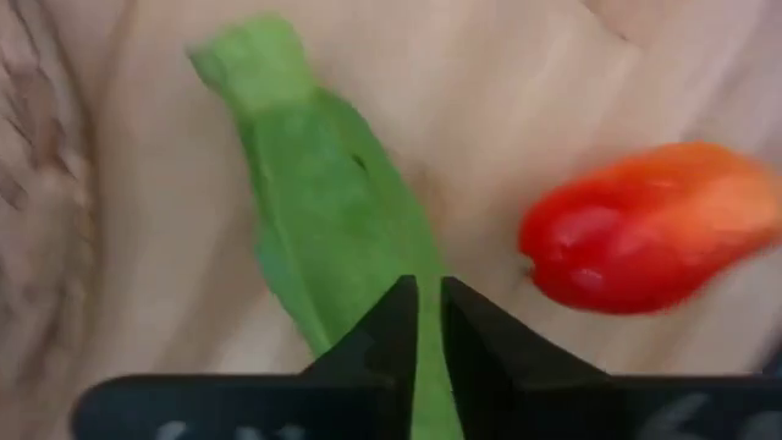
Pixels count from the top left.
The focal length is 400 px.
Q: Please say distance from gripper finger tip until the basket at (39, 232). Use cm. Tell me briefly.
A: About 14.0 centimetres.
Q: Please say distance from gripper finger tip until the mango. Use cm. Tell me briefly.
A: About 9.0 centimetres.
